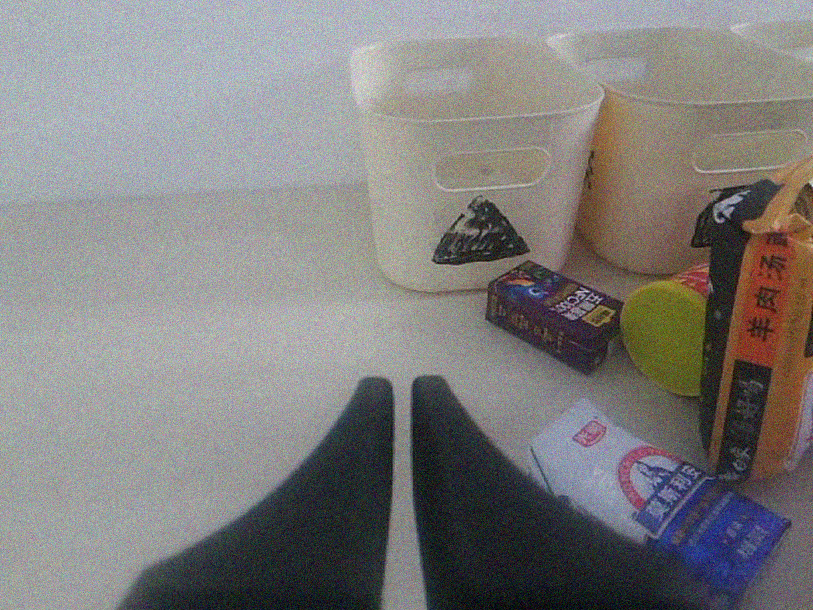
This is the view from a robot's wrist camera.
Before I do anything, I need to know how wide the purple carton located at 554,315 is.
The purple carton located at 554,315: about 0.053 metres.
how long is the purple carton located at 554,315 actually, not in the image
I'd put the purple carton located at 554,315 at 0.094 metres.
